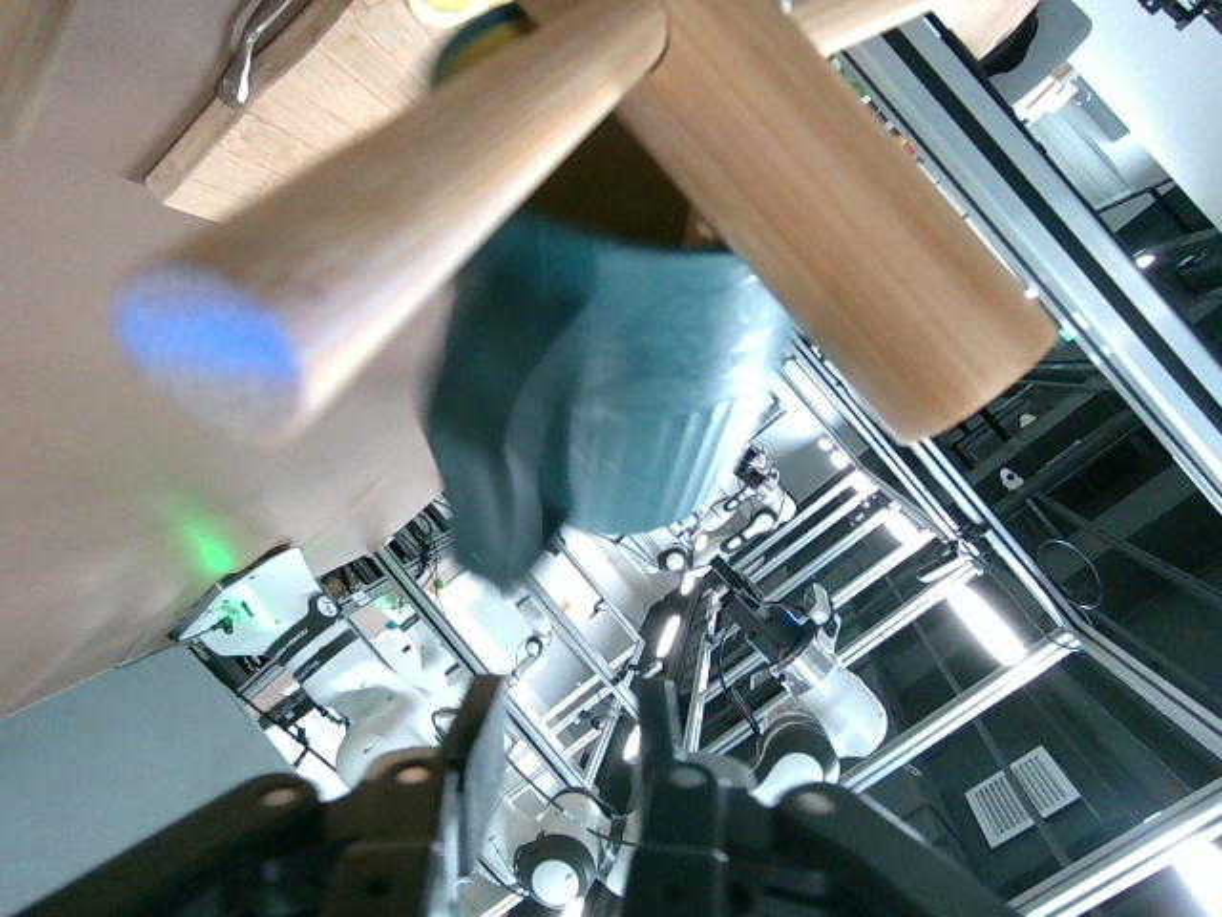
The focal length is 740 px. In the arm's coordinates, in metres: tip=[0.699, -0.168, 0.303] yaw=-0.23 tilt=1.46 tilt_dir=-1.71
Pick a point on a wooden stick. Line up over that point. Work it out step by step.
Wooden stick: pixel (753, 125)
Going straight down, the gripper lands: above the image
Offset right in the image ≈ 0.086 m
Offset up in the image ≈ 0.080 m, ignoring height (the point only appears below the landing spot because of the viewpoint)
Image right, in the arm's axes = (cos(yaw), sin(yaw)) = (cos(-0.23), sin(-0.23)) = (0.974, -0.228)
Image up, in the arm's axes = (-sin(yaw), cos(yaw)) = (0.228, 0.974)
Move = offset right × image right + offset up × image up = 0.086 × (0.974, -0.228) + 0.080 × (0.228, 0.974) = (0.102, 0.058) m
Goal = tip + move = (0.699, -0.168) + (0.102, 0.058) = (0.801, -0.110) m
Distance to move = √(0.102² + 0.058²) = 0.117 m
Already lined up (within 0.02 m)? 0.117 ≥ 0.02, so no
